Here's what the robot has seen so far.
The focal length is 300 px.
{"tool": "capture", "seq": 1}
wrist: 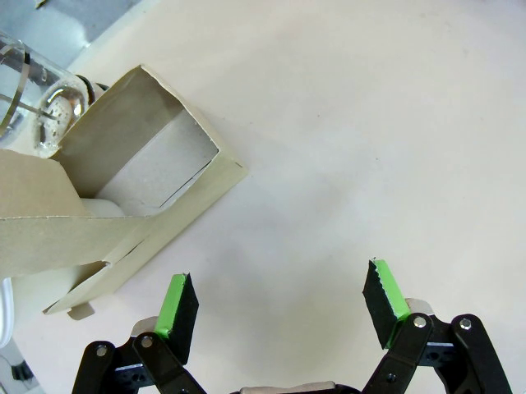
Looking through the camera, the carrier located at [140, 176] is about 260 mm away.
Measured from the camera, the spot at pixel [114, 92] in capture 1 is 170 mm away.
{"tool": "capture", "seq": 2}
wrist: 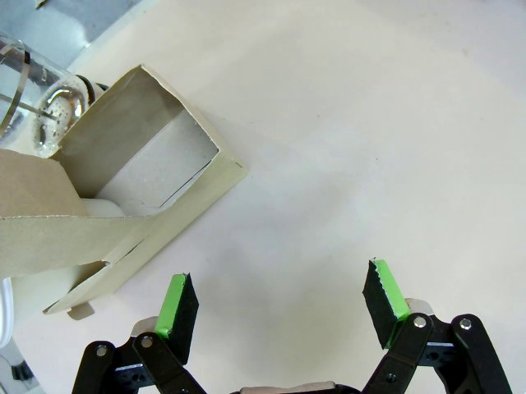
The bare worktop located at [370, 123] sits 232 mm from the camera.
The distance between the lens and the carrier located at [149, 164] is 259 mm.
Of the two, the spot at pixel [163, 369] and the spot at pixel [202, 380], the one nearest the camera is the spot at pixel [163, 369].
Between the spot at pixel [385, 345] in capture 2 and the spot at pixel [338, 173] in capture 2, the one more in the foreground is the spot at pixel [385, 345] in capture 2.
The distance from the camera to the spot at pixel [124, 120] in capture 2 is 205 mm.
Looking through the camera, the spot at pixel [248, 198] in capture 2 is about 243 mm away.
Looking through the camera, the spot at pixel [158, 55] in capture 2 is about 266 mm away.
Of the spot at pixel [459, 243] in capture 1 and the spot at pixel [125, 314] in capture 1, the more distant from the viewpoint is the spot at pixel [125, 314] in capture 1.
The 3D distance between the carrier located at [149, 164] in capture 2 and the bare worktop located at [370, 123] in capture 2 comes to 198 mm.
